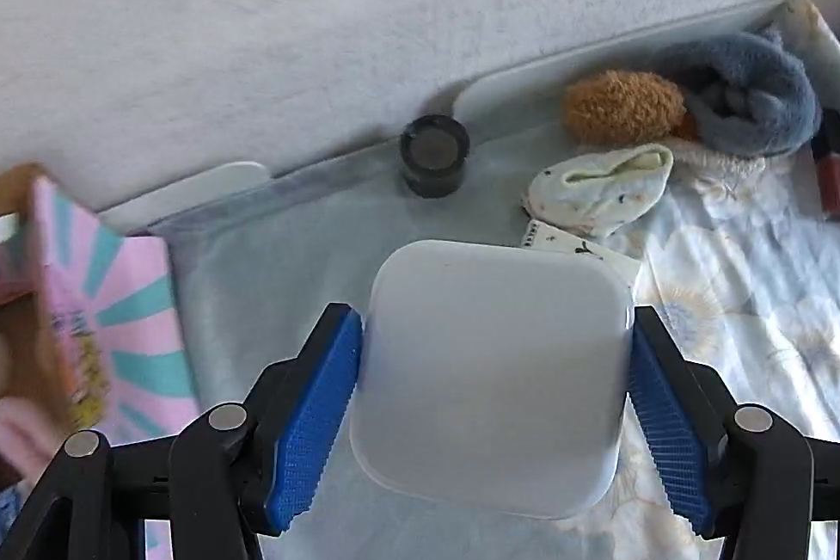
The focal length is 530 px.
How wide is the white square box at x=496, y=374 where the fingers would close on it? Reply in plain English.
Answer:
It measures about 0.058 meters.
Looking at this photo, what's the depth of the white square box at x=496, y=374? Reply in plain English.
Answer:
It's 0.108 meters away.
